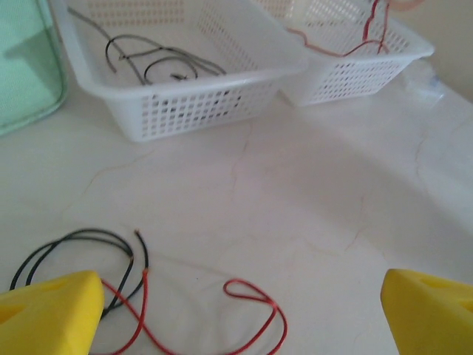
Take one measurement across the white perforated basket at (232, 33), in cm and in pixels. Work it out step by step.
Actual span ≈ 24.0 cm
Edge pixels: (74, 70), (301, 70)
Span in the image = 301 − 74 = 227 px
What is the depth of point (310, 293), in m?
0.279
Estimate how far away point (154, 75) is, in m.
0.445
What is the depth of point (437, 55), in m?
0.671
